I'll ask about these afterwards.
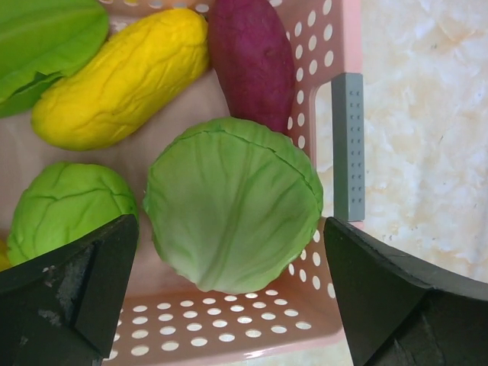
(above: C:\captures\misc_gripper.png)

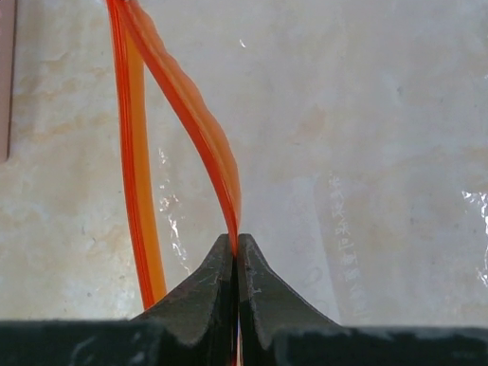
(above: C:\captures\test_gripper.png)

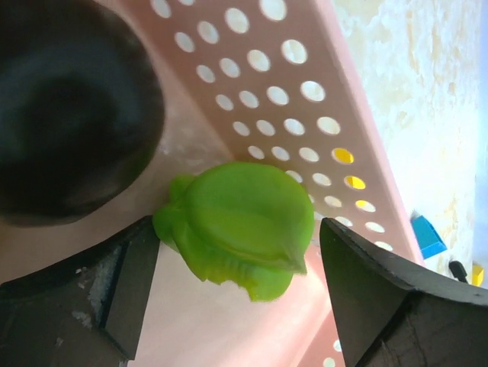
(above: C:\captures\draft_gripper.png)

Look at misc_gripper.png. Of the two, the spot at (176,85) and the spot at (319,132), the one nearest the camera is the spot at (176,85).
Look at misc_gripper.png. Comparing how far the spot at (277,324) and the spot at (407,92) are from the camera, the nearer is the spot at (277,324).
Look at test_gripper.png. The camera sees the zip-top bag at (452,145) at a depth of 25 cm.
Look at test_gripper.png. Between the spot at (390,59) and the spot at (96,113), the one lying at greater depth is the spot at (96,113).
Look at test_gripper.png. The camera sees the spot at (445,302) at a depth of 24 cm.
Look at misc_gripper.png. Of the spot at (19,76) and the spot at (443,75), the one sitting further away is the spot at (443,75).
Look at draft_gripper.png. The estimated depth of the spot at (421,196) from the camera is 36 cm.
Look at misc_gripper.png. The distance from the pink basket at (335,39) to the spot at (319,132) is 9 cm.
